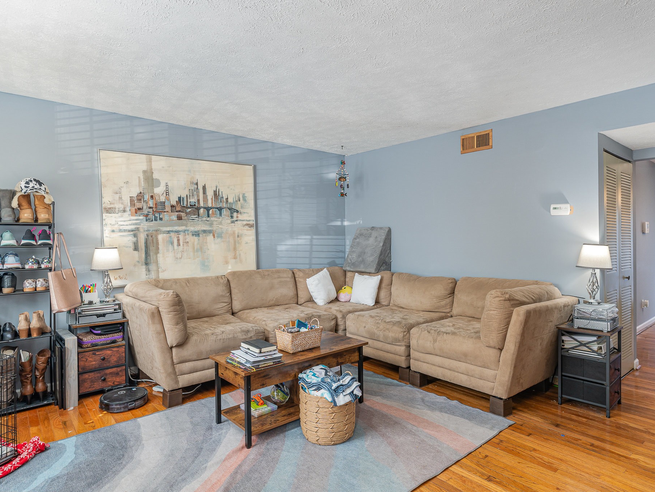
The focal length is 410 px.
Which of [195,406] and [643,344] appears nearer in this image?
[195,406]

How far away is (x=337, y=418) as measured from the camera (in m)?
2.41

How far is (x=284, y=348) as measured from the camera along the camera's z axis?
2787 millimetres

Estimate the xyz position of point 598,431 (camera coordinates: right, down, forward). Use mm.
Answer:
(1766, 1207, 2623)

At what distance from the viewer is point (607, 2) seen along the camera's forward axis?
202 centimetres

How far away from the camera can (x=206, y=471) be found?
222cm

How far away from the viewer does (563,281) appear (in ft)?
11.8

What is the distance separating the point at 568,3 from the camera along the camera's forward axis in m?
2.03

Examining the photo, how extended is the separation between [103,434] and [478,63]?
11.3 feet

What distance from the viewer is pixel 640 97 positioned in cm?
313

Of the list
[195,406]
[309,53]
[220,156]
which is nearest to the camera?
[309,53]

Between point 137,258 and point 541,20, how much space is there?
3.75 meters

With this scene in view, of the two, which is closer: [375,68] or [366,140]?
[375,68]

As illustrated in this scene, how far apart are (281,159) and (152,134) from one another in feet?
5.05

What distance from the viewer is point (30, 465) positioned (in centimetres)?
229

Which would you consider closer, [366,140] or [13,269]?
[13,269]

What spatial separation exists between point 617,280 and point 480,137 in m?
1.88

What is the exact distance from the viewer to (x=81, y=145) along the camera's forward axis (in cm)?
368

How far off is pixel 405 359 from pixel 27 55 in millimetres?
3548

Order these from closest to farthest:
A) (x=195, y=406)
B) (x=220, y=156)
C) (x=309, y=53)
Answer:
(x=309, y=53) < (x=195, y=406) < (x=220, y=156)

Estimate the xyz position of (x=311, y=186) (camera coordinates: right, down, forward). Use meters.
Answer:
(-0.21, -0.79, 5.39)

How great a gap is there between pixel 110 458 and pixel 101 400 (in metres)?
0.84

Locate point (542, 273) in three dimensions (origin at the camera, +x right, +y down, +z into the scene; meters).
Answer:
(2.00, 0.25, 3.74)
